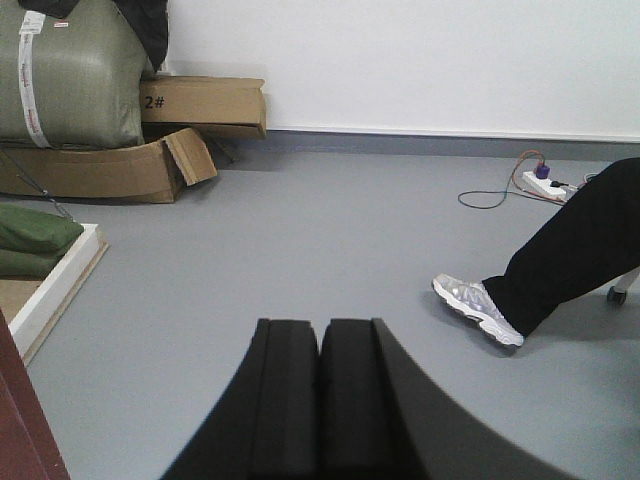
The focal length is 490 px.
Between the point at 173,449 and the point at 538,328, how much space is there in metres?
1.012

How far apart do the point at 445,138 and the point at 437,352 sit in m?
1.324

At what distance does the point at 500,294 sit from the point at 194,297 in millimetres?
876

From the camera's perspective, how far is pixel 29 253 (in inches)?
58.46

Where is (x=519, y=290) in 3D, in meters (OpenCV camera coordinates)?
(0.527, 0.176, 1.319)

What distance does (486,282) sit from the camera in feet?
4.564

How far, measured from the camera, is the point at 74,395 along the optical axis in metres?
1.184

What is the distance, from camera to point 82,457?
1.051m

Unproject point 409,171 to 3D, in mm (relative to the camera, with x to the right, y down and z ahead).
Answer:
(412, -242, 2282)

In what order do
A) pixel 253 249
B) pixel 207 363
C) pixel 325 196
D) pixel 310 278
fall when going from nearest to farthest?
pixel 207 363, pixel 310 278, pixel 253 249, pixel 325 196

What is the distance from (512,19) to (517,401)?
1583 millimetres

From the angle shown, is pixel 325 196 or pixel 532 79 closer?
pixel 325 196

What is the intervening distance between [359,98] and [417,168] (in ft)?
1.382

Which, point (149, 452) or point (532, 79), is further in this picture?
point (532, 79)

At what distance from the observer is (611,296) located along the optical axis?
1530mm

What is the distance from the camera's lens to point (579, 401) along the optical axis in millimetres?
1208

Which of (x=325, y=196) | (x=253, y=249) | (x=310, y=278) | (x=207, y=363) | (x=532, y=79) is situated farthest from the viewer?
(x=532, y=79)

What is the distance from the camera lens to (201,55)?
2225 mm

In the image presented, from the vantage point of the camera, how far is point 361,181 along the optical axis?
7.161 ft

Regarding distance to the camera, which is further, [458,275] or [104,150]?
[104,150]

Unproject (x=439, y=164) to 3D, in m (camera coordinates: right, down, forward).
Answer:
(0.566, -0.282, 2.353)

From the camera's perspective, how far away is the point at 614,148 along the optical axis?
2.351m

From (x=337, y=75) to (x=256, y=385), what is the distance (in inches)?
89.07
